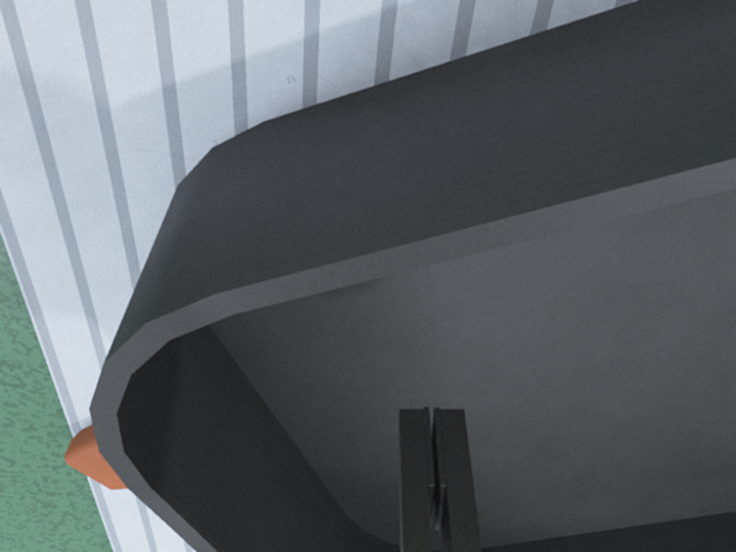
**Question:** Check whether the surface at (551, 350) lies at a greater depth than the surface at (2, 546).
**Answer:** No

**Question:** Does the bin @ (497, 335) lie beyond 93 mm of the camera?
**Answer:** Yes

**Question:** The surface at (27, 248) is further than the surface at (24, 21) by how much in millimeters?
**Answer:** About 41 mm

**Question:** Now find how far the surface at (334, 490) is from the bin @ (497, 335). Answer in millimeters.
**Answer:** About 100 mm

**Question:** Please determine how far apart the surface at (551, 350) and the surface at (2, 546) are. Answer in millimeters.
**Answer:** About 257 mm

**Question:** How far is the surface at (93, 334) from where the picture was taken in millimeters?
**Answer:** About 203 mm

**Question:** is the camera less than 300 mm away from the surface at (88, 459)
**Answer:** Yes

